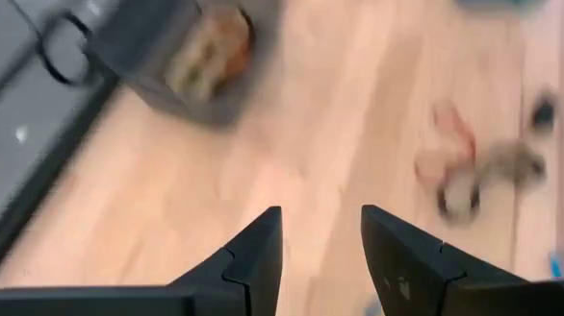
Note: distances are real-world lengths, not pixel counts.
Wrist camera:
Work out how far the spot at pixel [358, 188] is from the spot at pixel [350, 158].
3.8cm

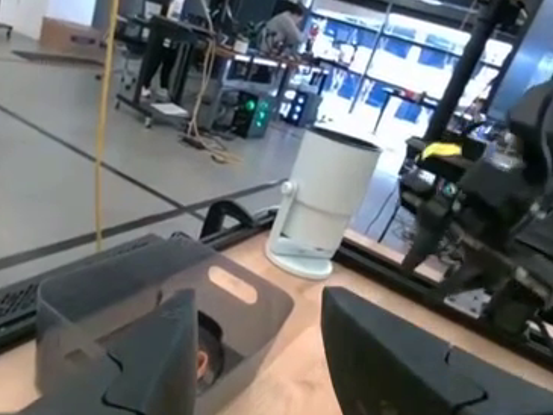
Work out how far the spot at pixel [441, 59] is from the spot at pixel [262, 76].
182.2cm

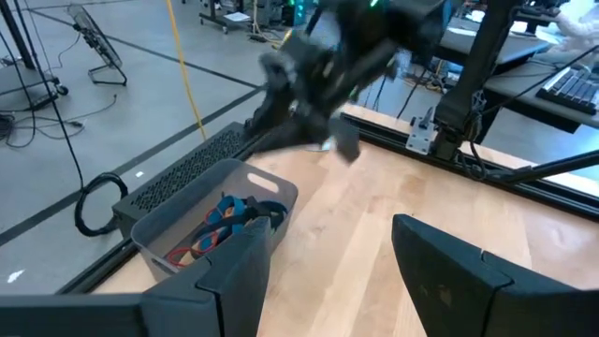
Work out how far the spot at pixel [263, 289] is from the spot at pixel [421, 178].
61.3cm

